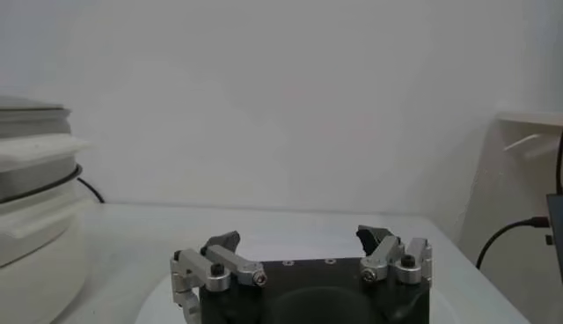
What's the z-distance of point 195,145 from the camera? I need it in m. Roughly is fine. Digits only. 0.63
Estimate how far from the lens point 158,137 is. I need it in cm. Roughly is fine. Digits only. 63
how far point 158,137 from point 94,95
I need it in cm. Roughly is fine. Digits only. 16
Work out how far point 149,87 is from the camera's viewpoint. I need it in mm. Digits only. 604
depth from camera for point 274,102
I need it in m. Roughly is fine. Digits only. 0.60
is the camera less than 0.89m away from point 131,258 yes
